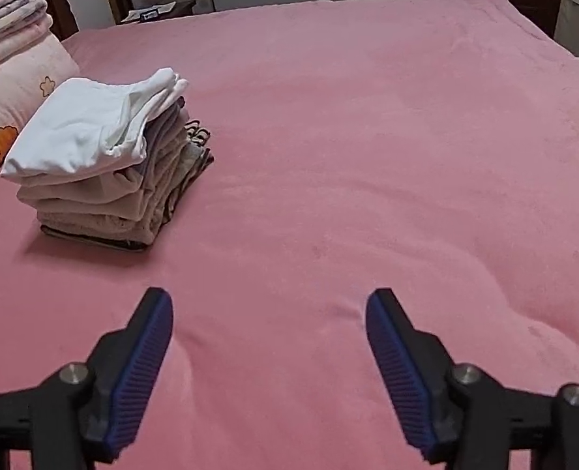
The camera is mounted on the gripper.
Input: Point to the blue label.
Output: can't see any blue label
Input: Any bed in view?
Output: yes
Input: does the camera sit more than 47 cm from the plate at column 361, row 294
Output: can't see any plate
